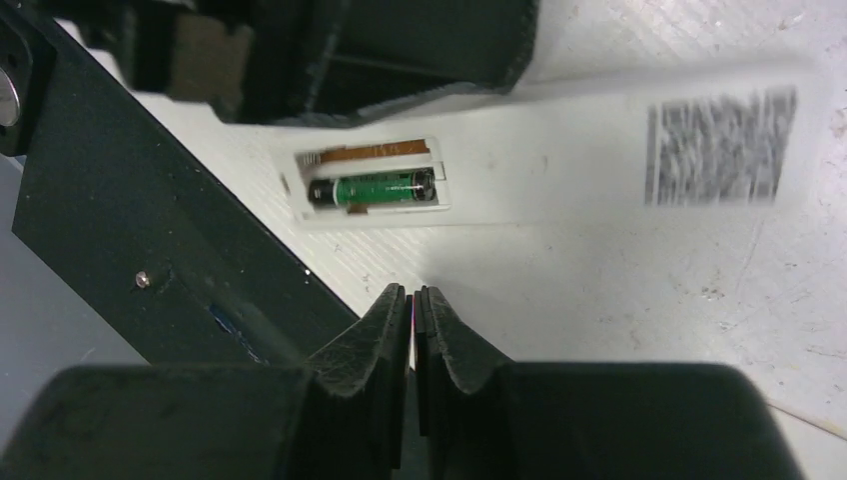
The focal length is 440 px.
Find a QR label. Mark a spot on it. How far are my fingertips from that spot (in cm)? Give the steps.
Where the fingertips would meet: at (411, 292), depth ≈ 14.9 cm
QR label: at (718, 135), depth ≈ 11.8 cm
Forward = object depth - fingertip depth = 11.8 - 14.9 = -3.1 cm
Right of the fingertips ≈ 8.5 cm
Down from the fingertips ≈ -4.7 cm
Straight-line distance = √(forward² + right² + down²) = √((-3.1)² + 8.5² + (-4.7)²) = 10.2 cm
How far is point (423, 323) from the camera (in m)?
0.113
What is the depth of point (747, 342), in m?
0.134
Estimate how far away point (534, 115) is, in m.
0.133
